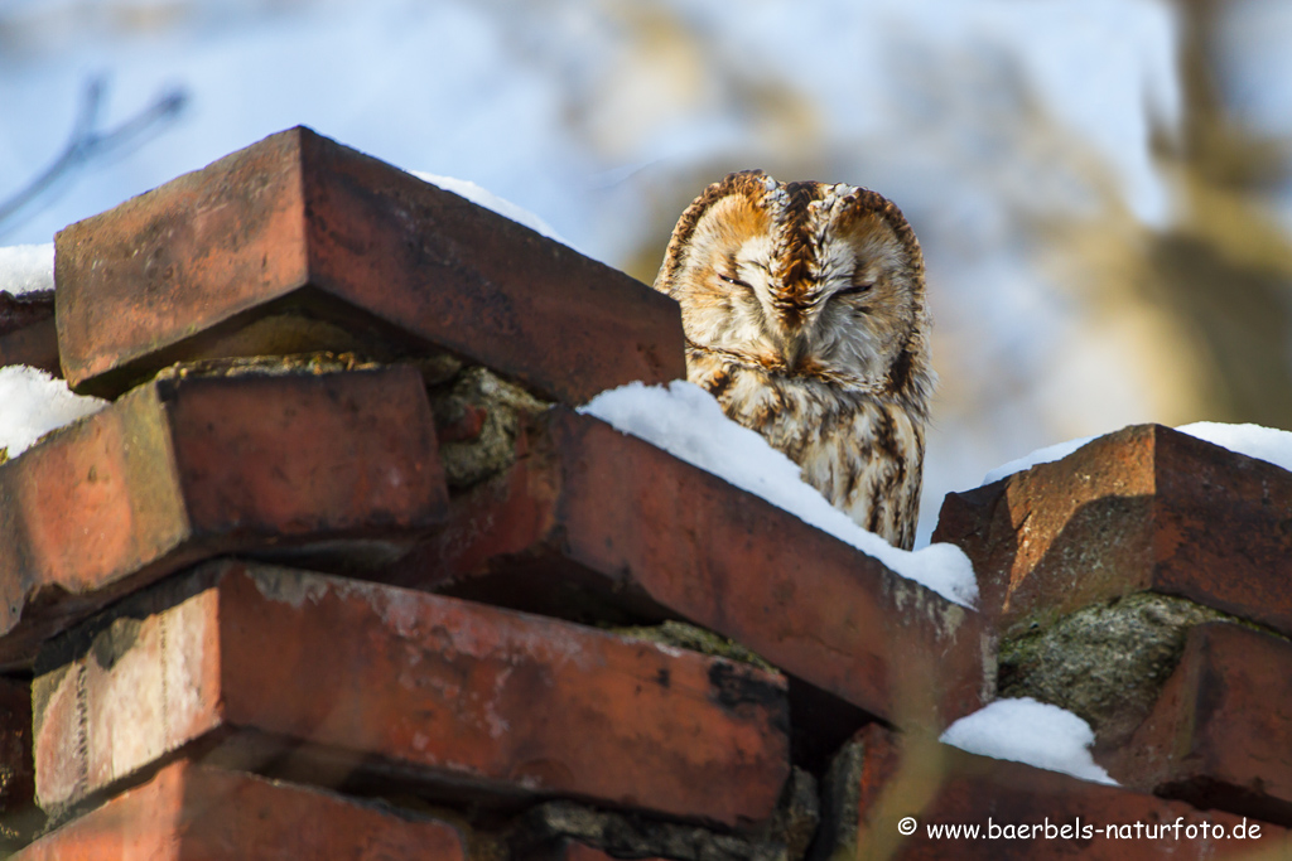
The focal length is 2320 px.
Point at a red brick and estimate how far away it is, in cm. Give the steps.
Location: (406, 696)
Edge pixels: (44, 664), (784, 733)
Apparent size = √((784 - 44)² + (733 - 664)²) = 743 px
Actual size ≈ 27.0 cm
Distance = focal length · actual size / apparent size = 2320 · 27.0 / 743 = 84.3 cm
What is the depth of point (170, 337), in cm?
89.2
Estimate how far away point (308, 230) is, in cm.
87.0
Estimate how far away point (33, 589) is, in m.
0.863
